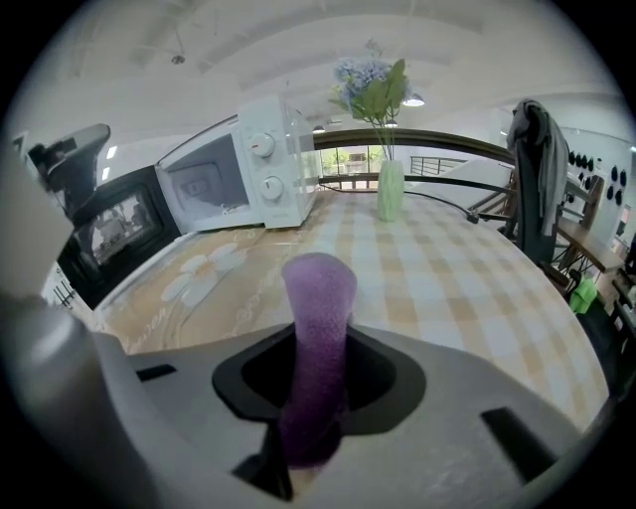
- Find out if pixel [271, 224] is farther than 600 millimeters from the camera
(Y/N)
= N
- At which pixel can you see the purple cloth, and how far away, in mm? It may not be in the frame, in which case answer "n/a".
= [319, 297], 92 millimeters
